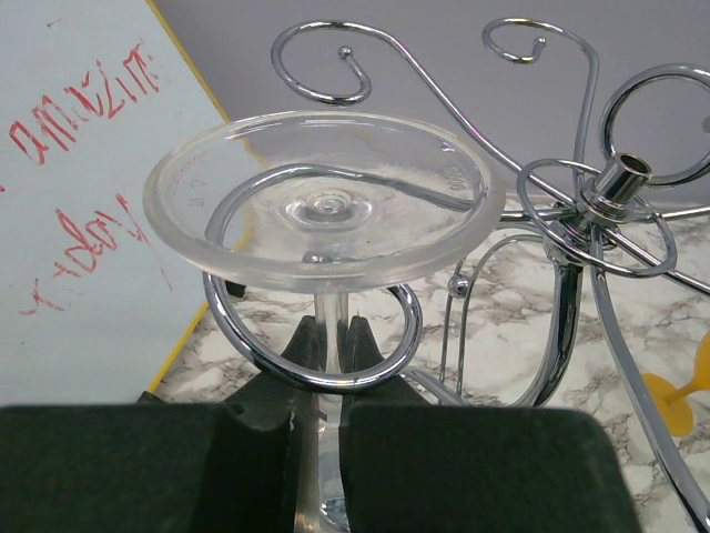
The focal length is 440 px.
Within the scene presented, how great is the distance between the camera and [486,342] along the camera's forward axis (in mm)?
503

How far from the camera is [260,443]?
0.045 metres

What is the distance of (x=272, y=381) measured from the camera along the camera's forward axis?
0.299 feet

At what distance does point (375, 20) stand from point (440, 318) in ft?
1.106

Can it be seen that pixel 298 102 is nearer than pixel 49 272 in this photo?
No

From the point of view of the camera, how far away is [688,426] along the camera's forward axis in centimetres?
48.6

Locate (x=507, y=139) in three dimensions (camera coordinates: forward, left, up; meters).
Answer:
(0.623, -0.214, 0.191)

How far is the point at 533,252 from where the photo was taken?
24.44 inches

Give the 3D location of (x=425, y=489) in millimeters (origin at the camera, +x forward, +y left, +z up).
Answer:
(30, -5, -15)

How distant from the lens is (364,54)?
1.620 ft

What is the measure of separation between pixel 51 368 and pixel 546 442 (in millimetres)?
363

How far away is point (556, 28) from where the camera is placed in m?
0.492

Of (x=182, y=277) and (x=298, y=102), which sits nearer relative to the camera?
(x=182, y=277)

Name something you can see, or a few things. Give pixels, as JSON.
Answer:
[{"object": "clear wine glass", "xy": [326, 200]}]

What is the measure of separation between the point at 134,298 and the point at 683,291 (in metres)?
0.722

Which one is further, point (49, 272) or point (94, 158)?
point (94, 158)

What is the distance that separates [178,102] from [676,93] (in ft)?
2.138

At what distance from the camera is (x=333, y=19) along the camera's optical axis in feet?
1.499
